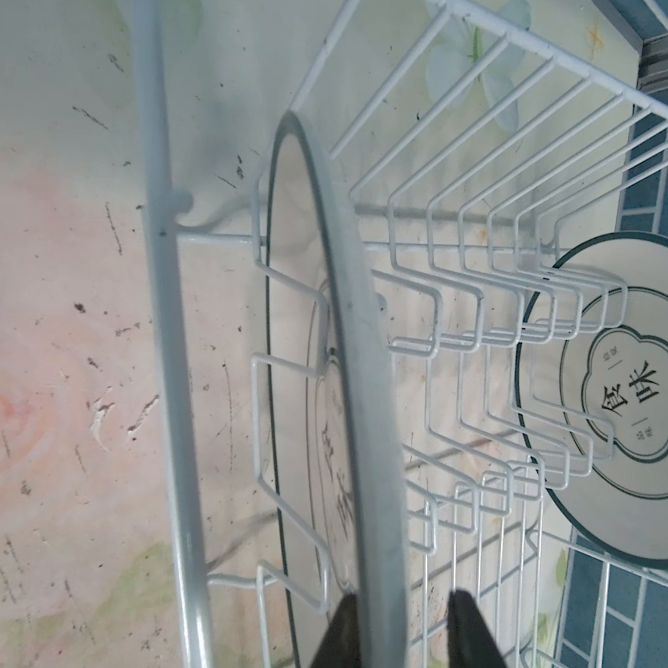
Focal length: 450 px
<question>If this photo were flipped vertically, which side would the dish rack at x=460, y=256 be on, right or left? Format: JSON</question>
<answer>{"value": "right"}</answer>
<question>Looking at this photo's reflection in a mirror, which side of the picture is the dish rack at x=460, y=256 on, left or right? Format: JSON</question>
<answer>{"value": "left"}</answer>
